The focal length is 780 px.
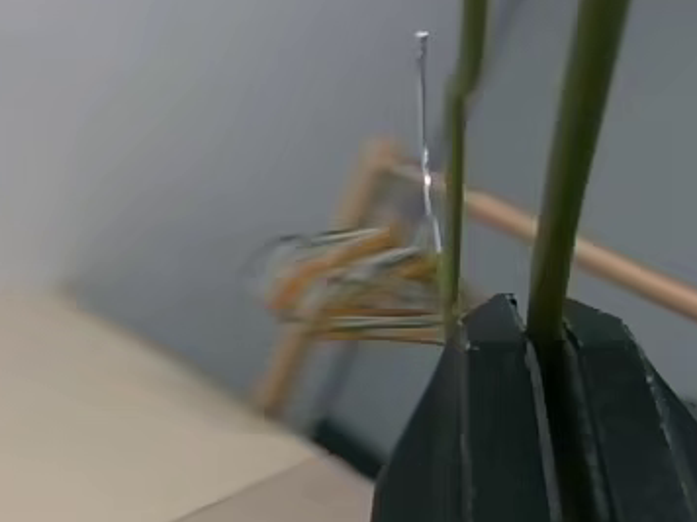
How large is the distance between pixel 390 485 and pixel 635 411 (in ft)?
0.076

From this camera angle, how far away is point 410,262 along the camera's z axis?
0.848 m

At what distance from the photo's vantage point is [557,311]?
81 mm

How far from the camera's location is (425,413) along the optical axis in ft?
0.239

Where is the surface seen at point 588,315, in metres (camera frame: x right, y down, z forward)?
(0.026, 0.006, 0.081)

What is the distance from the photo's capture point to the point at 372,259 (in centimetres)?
82.3

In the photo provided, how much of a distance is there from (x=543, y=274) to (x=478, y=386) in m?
0.016

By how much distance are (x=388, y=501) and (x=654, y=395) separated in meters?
0.027

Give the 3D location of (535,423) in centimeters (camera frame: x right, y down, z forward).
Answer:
(1.7, 1.5, 6.8)

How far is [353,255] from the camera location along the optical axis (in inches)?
32.19

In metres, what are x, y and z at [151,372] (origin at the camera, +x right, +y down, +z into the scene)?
(-0.213, 0.124, 0.876)

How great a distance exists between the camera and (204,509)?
2.029 feet

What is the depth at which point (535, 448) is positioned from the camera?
6.5 centimetres

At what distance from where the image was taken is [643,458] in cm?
6.3

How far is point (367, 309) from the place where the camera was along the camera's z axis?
844mm
